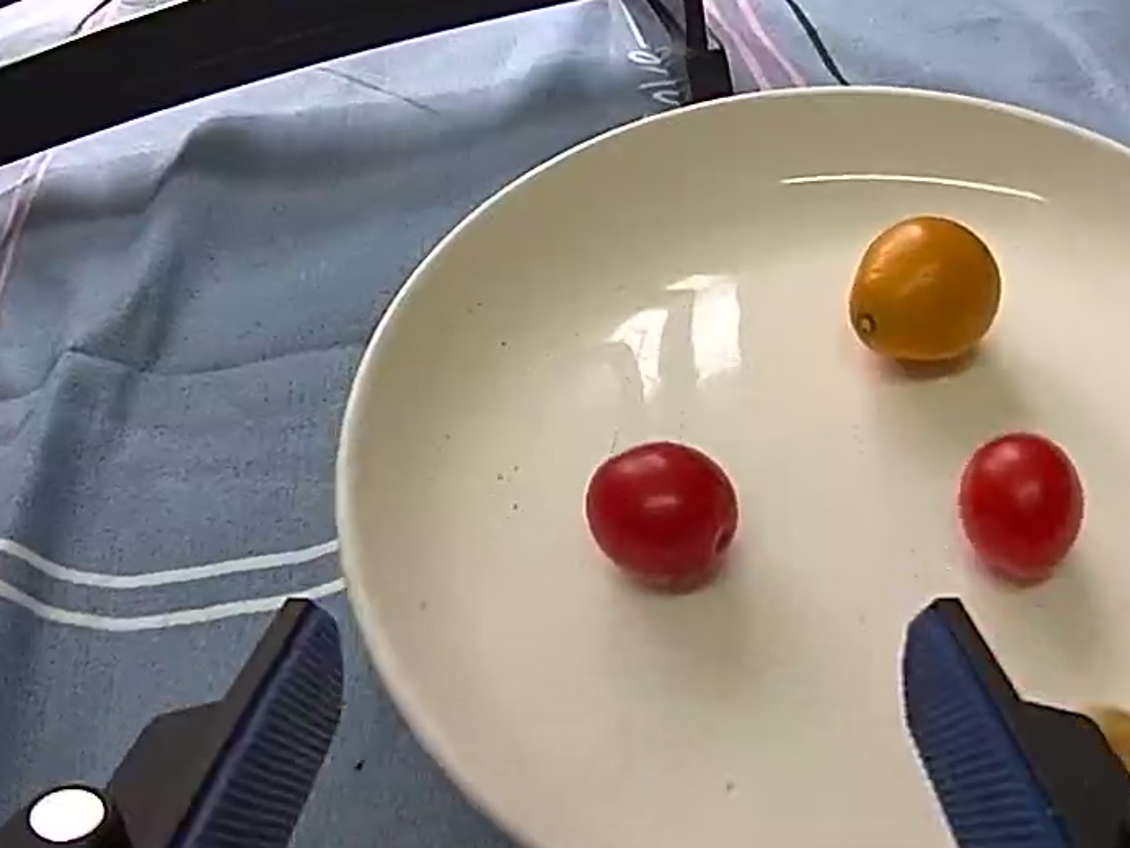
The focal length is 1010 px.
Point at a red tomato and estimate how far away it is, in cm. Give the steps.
Location: (656, 503)
Edge pixels: (595, 473), (726, 546)
Apparent size = √((726 - 595)² + (546 - 473)²) = 150 px
Physical size ≈ 3.2 cm
Depth = focal length × physical size / apparent size = 1010 × 3.2 / 150 = 21.5 cm
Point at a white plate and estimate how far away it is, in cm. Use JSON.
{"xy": [711, 760], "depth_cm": 19.1}
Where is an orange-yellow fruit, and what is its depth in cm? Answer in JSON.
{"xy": [928, 274], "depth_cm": 24.1}
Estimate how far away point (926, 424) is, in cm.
24.6
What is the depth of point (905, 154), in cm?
29.9
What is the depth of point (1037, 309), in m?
0.269
